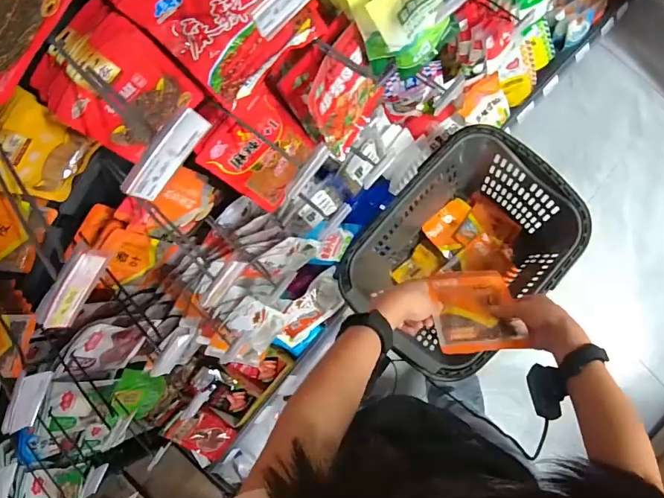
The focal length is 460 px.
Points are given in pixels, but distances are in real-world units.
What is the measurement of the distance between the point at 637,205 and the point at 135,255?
4.599 feet

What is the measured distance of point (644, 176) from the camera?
123.2cm

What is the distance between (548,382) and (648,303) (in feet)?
3.356

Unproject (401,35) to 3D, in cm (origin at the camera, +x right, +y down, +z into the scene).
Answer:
(9.2, -32.2, 63.0)

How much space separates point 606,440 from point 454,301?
0.305 m

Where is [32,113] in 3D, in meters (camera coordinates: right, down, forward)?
(-0.378, -0.179, 0.467)

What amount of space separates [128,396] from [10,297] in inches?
18.24

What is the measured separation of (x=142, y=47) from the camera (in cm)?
45.7

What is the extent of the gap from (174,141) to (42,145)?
0.945ft

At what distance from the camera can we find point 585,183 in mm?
1274

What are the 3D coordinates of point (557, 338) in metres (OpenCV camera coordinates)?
(0.274, 0.106, 0.503)

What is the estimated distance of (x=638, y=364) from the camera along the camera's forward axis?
1.168 metres

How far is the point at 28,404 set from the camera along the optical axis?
37.3cm

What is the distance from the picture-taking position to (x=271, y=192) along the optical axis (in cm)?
77.9

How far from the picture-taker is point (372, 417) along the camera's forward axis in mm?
540

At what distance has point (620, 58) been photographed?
51.57 inches

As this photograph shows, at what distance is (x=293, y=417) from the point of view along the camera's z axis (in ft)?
1.198
